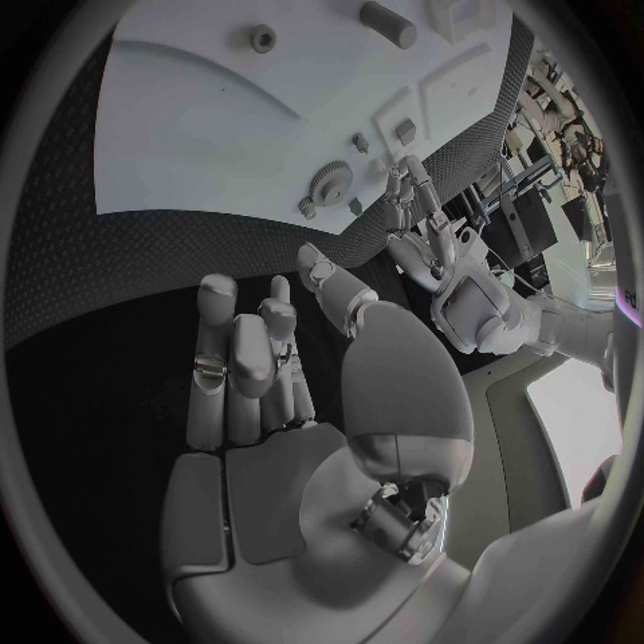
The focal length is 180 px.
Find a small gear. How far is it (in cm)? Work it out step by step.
Position in the image: (332, 184)
Edge pixels: (313, 202), (348, 167)
Size in the image = sqrt((348 - 313)^2 + (202 - 167)^2) = 49 px
Actual size: about 5.7 cm
Distance from the camera = focal length * actual size / size in the image = 180 * 5.7 / 49 = 20.9 cm
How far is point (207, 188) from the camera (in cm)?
13.0
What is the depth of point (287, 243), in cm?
30.8
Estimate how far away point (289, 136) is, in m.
0.13
